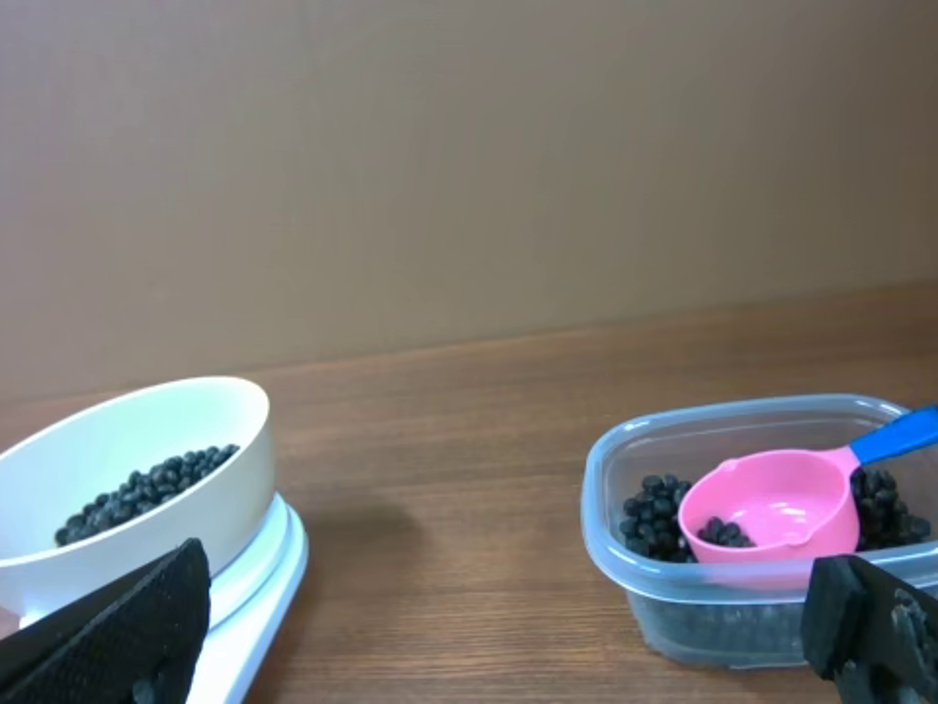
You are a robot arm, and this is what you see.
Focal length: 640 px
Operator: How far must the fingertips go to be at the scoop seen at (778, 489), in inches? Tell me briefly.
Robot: Looks like 9.0 inches.
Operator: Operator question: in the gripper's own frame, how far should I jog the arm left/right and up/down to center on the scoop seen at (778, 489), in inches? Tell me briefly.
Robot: Go 4.6 inches to the right and 4.2 inches down.
